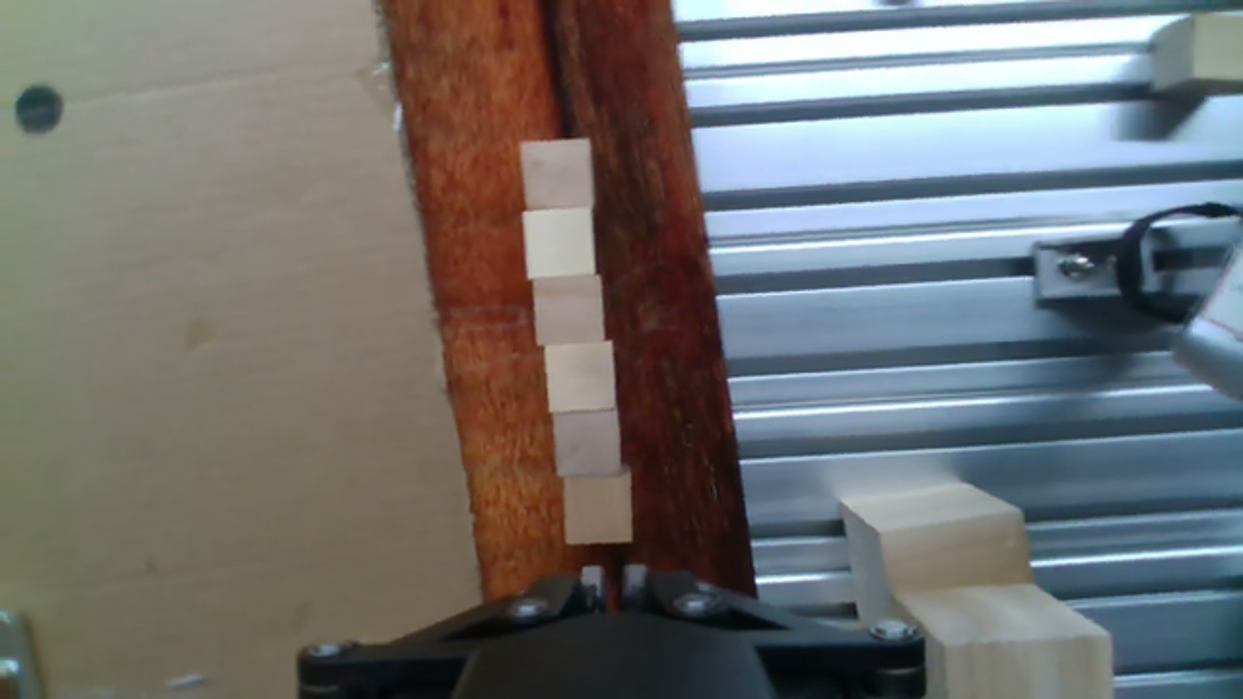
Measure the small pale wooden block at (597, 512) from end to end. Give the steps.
Actual span ≈ 2.8 cm
Edges: (596, 477), (599, 541)
Span in the image = √((599 - 596)² + (541 - 477)²) = 64 px
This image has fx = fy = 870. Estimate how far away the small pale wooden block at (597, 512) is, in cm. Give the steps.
Distance from the camera = focal length · actual span / span in the image = 870 · 2.8 / 64 = 38.1 cm
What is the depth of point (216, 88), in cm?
39.5
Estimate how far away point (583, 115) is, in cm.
40.9
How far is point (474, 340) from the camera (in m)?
0.41
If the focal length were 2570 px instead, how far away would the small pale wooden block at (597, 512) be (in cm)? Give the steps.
Distance from the camera = focal length · actual span / span in the image = 2570 · 2.8 / 64 = 112.4 cm
